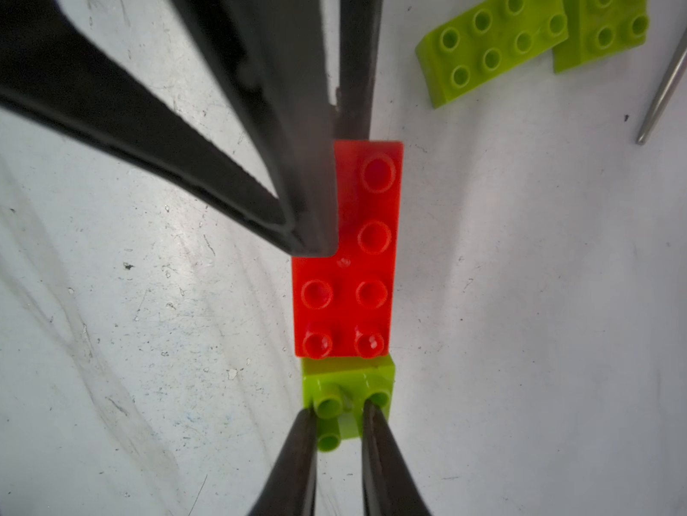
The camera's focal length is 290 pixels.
- Is the spot at pixel (535, 59) or the spot at pixel (543, 270) the nearer one?
- the spot at pixel (535, 59)
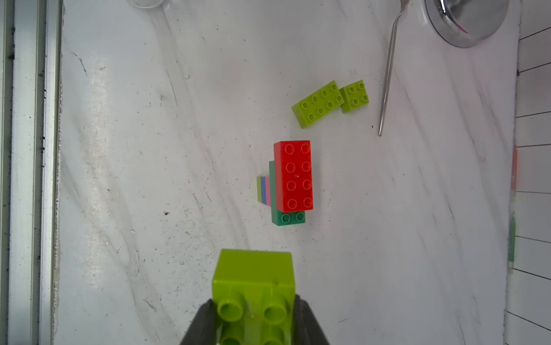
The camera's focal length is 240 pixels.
- Is the spot at pixel (492, 139) or the spot at pixel (292, 81) the nearer one?
- the spot at pixel (292, 81)
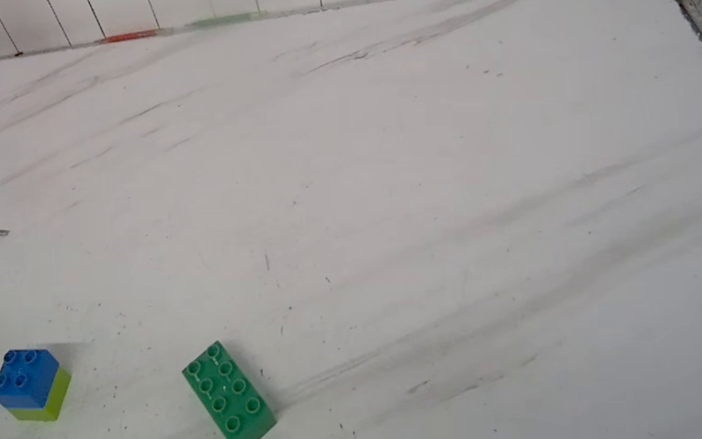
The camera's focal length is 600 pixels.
- Is the spot at pixel (96, 58) or the spot at pixel (624, 234) the nearer one?
- the spot at pixel (624, 234)
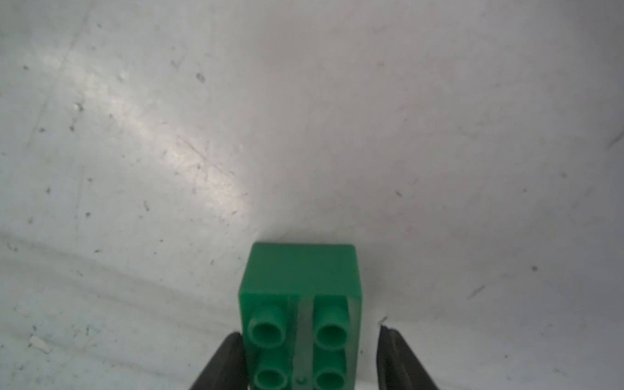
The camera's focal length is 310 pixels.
- Is the spot at pixel (100, 151) or the spot at pixel (63, 340) the nearer one?
- the spot at pixel (100, 151)
